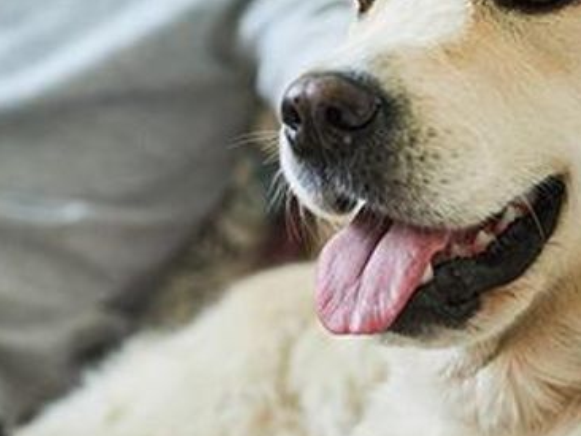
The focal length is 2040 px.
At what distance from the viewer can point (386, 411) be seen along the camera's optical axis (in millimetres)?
1520

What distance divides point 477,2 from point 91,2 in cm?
87

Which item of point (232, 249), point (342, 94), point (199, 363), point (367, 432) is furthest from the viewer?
point (232, 249)

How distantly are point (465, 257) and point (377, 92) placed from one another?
0.41ft

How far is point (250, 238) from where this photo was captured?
84.6 inches

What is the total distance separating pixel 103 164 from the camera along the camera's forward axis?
216 cm

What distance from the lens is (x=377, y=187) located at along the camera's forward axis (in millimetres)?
1304

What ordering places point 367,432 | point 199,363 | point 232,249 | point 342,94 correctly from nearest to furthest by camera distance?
point 342,94, point 367,432, point 199,363, point 232,249

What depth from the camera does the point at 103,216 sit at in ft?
6.99

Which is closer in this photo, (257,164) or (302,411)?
(302,411)

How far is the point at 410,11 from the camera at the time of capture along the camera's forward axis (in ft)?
4.56

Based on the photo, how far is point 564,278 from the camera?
1353 millimetres

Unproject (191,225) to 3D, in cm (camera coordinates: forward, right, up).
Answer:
(218, -11, -1)

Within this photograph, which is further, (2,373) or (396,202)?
(2,373)

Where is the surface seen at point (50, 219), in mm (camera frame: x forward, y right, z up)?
(2120, -250, -2)

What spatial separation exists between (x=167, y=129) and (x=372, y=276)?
834mm

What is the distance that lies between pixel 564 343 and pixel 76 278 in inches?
34.5

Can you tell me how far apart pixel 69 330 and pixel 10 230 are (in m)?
0.12

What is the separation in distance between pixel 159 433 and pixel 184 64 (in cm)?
48

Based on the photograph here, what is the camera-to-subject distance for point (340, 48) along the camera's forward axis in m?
1.37

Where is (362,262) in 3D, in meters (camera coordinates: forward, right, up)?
(1.35, 0.05, -0.03)

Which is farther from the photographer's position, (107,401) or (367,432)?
(107,401)

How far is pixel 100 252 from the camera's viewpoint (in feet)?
7.03
